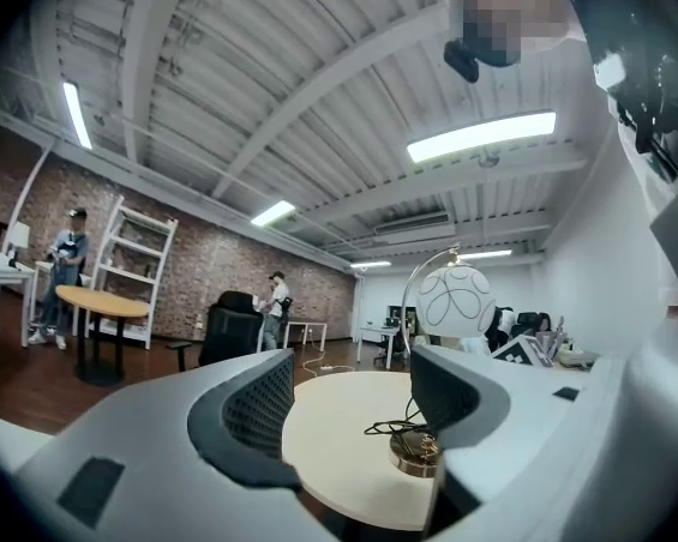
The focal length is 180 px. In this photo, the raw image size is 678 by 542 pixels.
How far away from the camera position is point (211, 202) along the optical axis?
284.0 cm

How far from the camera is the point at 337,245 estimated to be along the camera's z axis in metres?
4.997

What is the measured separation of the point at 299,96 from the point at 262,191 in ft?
7.468

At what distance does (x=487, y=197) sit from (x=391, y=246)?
247.1 centimetres

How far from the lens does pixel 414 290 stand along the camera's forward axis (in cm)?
548.5

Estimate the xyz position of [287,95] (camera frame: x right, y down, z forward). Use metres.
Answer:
(-0.545, -1.718, 1.295)

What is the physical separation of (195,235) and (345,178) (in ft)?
10.013

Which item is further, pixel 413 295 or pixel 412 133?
pixel 413 295

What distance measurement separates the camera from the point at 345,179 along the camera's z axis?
2.557 metres

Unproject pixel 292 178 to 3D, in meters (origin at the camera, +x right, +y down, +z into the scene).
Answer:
(-0.772, -1.487, 2.662)

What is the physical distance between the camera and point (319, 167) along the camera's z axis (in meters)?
2.356

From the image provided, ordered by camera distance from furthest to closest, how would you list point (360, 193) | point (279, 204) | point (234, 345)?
point (360, 193) > point (279, 204) > point (234, 345)

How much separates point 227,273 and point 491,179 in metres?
4.751

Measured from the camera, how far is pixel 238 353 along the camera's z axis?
1.378 metres

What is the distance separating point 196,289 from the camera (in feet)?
9.995

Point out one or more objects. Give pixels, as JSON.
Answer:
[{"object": "lamp", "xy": [453, 302]}]

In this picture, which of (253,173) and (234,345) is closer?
(234,345)

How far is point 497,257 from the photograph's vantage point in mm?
3785
